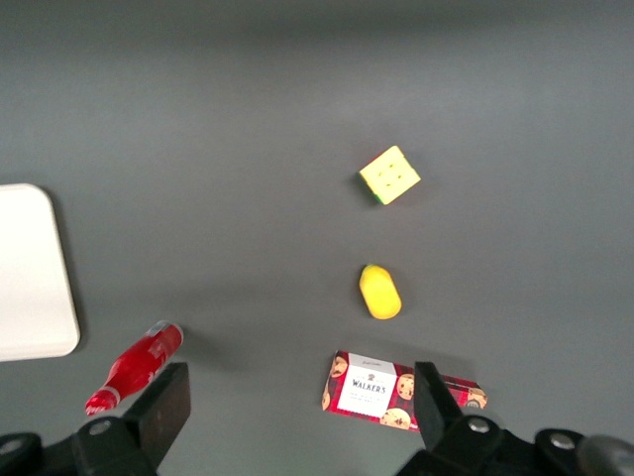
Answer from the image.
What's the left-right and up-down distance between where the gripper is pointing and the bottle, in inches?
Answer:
left: 9.0 / down: 6.1
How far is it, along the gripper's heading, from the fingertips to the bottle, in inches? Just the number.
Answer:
12.0
